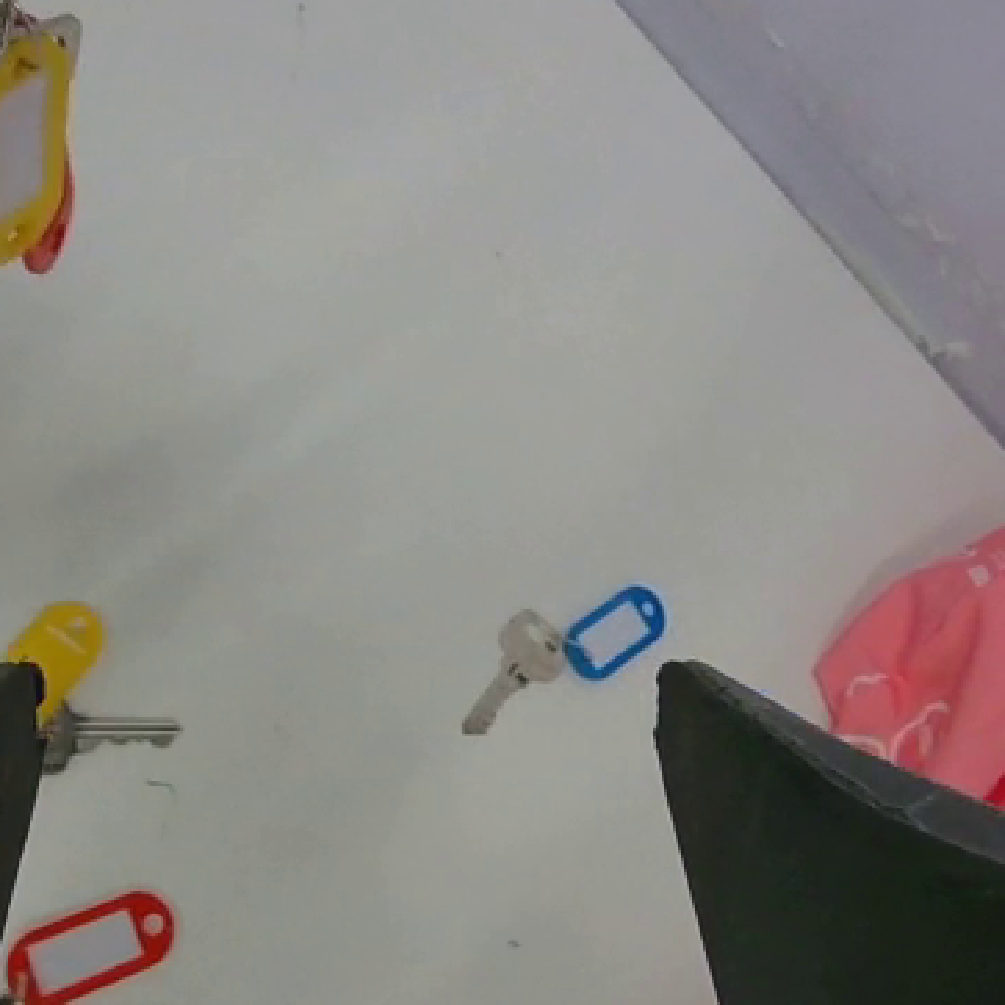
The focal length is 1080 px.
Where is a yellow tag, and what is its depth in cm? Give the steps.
Pixel: (65, 640)
Edge pixels: (25, 633), (79, 681)
Size in the image = √((79 − 25)² + (681 − 633)²) = 72 px
True size ≈ 2.2 cm
Distance = focal length × true size / size in the image = 1080 × 2.2 / 72 = 33.0 cm
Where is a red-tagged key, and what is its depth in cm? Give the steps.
Pixel: (89, 951)
Edge pixels: (10, 983), (172, 918)
Size in the image = √((172 − 10)² + (983 − 918)²) = 175 px
True size ≈ 4.8 cm
Distance = focal length × true size / size in the image = 1080 × 4.8 / 175 = 29.6 cm
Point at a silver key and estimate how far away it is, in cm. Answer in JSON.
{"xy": [532, 646], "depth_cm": 38.7}
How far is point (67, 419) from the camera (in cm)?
35.8
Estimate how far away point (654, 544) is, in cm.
41.8
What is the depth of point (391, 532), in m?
0.383
